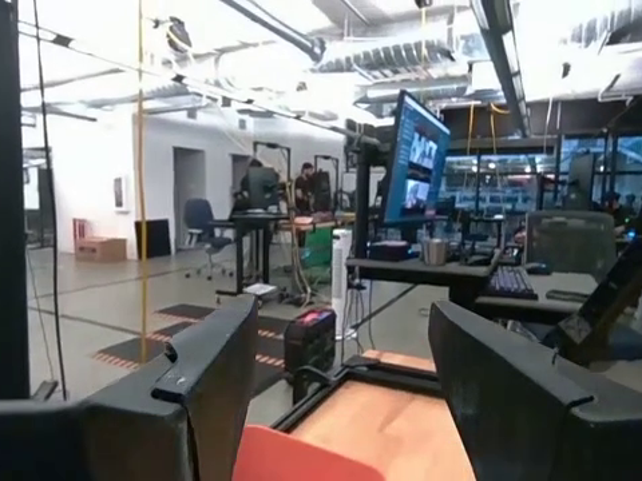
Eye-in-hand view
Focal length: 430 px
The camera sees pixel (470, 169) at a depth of 5312 millimetres.
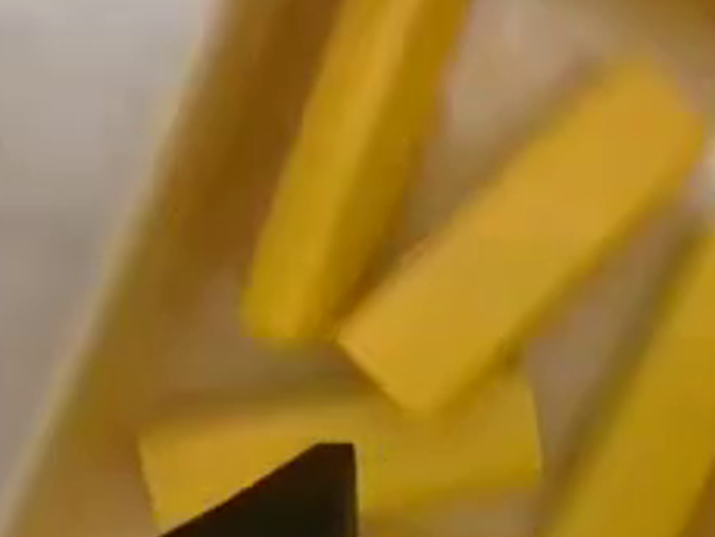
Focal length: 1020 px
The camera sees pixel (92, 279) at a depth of 207 millimetres.
